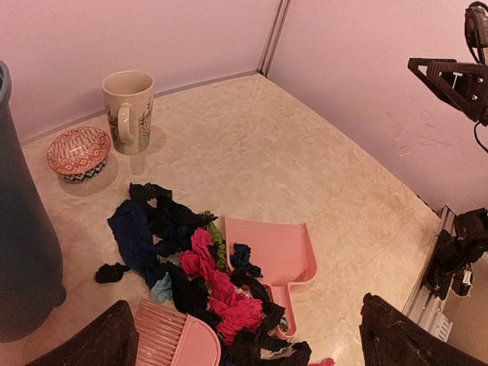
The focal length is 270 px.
Input: Is the pink dustpan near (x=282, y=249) inside a full-height crop that spans from the image's left edge to the gripper?
Output: No.
Input: Rotate this picture by 180°. Which side is the beige mug on relative to the pink dustpan, left or right?
Output: Right.
Input: In a Cartesian frame with y pointing up over the image, would subtracting the y of the beige mug from the y of the pink dustpan give a negative or positive number?
Output: Negative.
Input: With 12 o'clock as straight ahead, which is closer to the direction of the beige mug for a viewer in front of the camera looking back at it: 3 o'clock or 9 o'clock?
Output: 3 o'clock.
